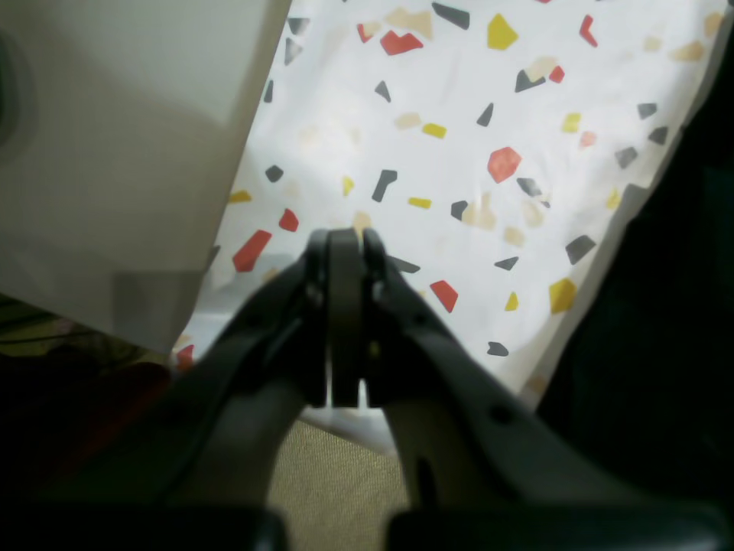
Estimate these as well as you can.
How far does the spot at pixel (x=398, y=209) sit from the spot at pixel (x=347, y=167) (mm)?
28 mm
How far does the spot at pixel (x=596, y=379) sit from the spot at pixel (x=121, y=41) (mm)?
256 mm
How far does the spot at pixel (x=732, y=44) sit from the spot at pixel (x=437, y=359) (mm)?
186 mm
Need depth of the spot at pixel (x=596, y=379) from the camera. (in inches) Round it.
7 in
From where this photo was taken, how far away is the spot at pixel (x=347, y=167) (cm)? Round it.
18 cm
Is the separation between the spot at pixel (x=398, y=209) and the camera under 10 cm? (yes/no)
no
